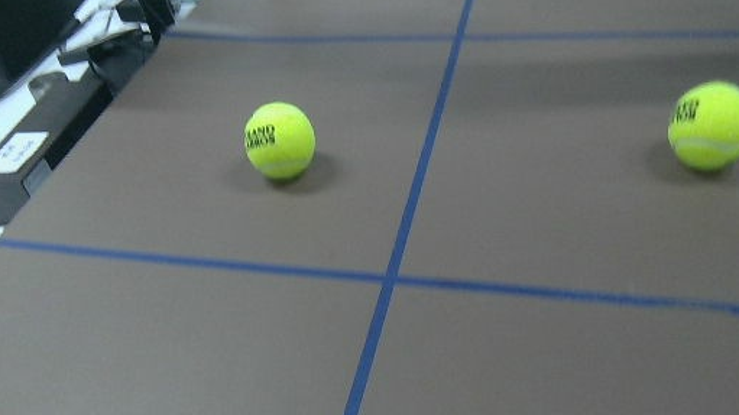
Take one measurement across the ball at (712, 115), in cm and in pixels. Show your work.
Real size ≈ 7.5 cm
Opposite edges: (712, 81), (712, 171)
Size in the image = 171 − 81 = 90 px
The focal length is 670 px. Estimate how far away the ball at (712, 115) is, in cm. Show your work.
Depth = focal length × real size ÷ size in the image = 670 × 7.5 ÷ 90 = 55.8 cm
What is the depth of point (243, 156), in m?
0.70
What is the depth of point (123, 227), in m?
0.64
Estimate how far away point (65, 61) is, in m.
1.06
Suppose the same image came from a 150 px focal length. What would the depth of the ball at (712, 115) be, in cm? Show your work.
Depth = focal length × real size ÷ size in the image = 150 × 7.5 ÷ 90 = 12.5 cm
